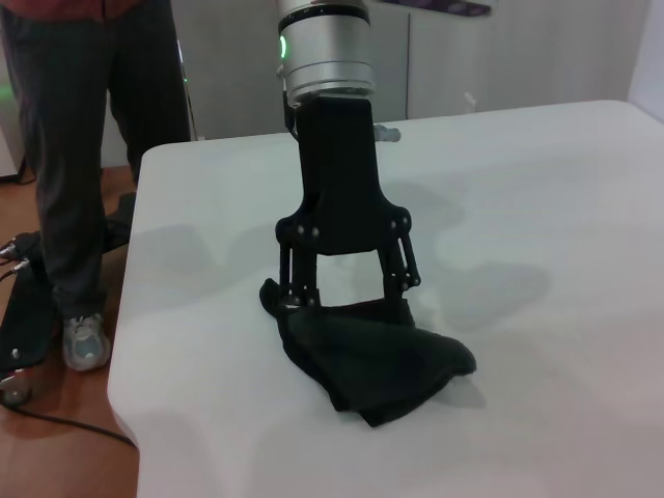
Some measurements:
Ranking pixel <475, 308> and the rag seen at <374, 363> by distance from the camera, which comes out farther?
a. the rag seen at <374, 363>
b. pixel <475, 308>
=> b.
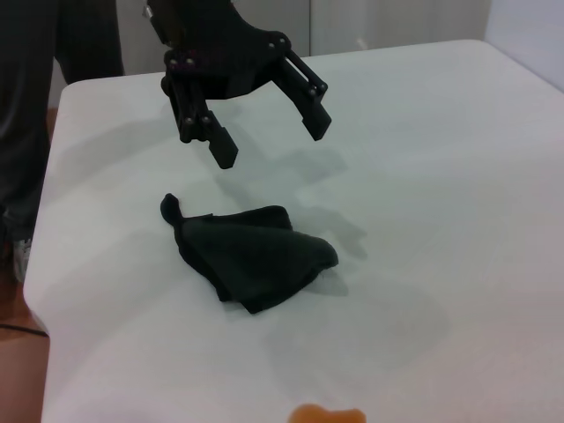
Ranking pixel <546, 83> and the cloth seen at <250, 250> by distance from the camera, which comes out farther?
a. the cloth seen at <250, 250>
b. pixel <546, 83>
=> b.
